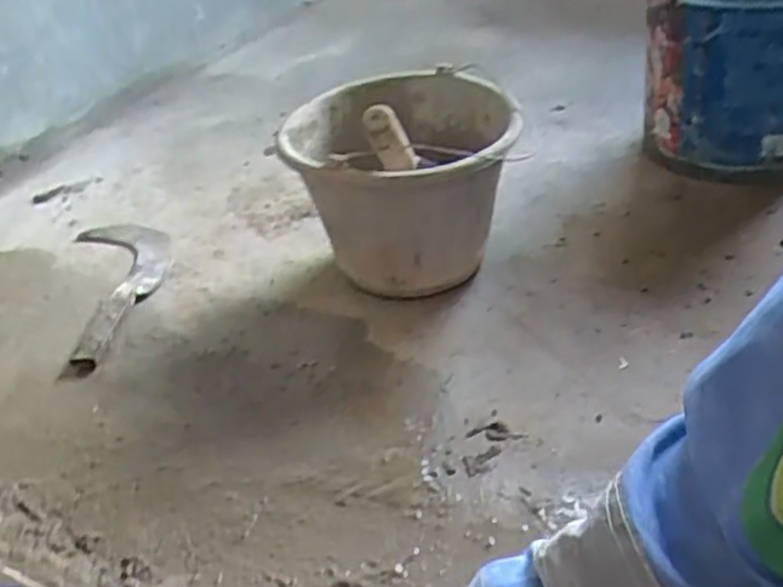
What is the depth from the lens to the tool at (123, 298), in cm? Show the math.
Opposite edges: (105, 226), (89, 373)
True span parallel to the image plane ≈ 20.5 cm
Apparent span = √((105 - 89)² + (373 - 226)²) = 148 px
Focal length ≈ 780 px
Depth = focal length · true span / apparent span = 780 · 20.5 / 148 = 108.0 cm
